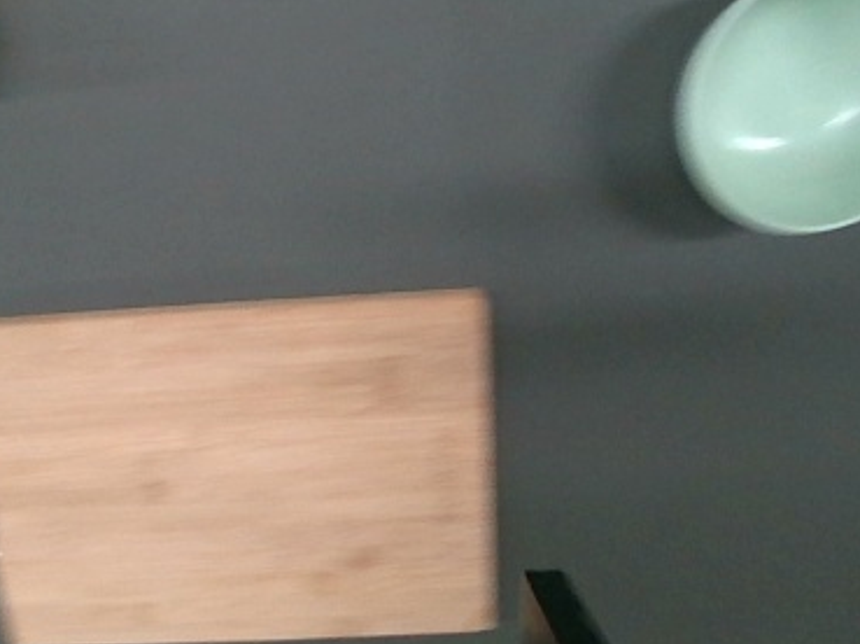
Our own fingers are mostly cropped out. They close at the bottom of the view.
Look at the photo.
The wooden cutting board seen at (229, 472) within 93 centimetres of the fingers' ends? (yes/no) yes
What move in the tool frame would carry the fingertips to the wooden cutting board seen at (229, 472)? left: 4.6 centimetres / down: 9.0 centimetres / forward: 40.7 centimetres
